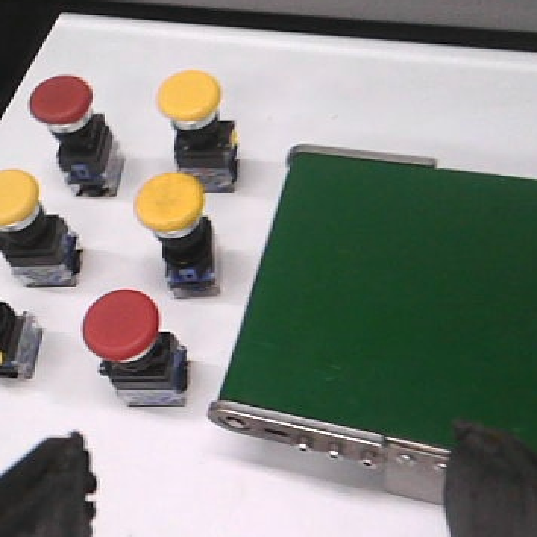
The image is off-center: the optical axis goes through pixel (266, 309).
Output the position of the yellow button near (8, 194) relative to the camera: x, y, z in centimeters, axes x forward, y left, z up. [40.6, 14.0, 6.2]
